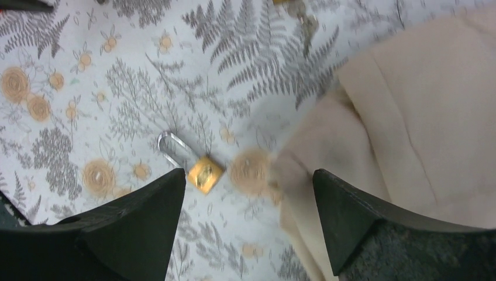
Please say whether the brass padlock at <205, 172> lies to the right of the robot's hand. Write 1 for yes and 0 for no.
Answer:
0
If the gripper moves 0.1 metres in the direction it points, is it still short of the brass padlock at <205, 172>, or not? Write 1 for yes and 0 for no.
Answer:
0
